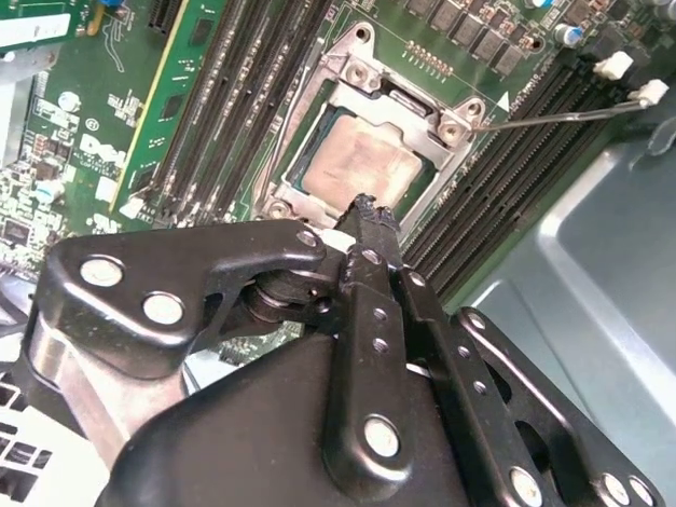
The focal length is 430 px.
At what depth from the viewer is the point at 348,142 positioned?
0.593 feet

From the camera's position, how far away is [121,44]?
0.542ft

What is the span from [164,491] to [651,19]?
0.713ft

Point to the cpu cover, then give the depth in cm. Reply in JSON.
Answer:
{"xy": [446, 117], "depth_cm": 17.7}

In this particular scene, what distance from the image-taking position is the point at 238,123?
0.181 metres

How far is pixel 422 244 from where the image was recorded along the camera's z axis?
215 millimetres

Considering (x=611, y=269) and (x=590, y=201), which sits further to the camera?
(x=590, y=201)

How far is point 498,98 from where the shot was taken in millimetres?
179

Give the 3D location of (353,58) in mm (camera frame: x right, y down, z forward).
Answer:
(6, -75, 165)

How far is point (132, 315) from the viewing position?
0.064 metres

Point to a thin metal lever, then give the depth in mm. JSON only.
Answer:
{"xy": [582, 117], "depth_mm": 132}

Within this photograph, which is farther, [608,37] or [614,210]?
[614,210]

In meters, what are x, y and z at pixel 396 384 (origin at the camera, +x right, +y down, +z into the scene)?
(0.010, 0.023, 0.074)

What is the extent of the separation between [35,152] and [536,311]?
23.3 cm

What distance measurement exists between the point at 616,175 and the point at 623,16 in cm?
6.3

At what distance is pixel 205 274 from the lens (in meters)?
0.081

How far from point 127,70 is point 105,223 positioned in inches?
2.99

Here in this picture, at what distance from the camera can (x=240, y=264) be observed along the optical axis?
0.091 m

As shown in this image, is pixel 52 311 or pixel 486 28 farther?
pixel 486 28
